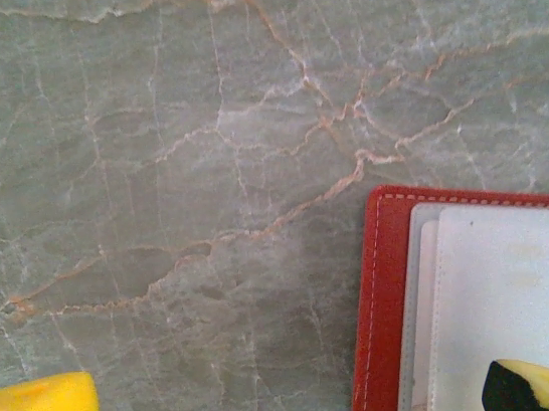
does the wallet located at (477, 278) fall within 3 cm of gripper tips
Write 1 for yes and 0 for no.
0
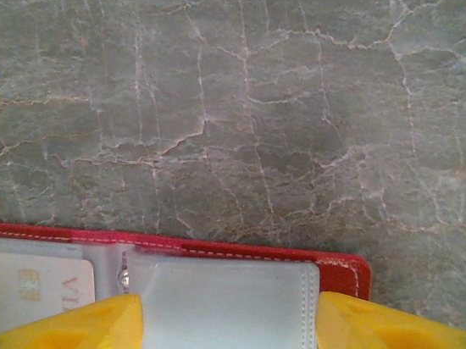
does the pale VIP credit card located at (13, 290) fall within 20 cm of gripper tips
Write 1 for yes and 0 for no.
1
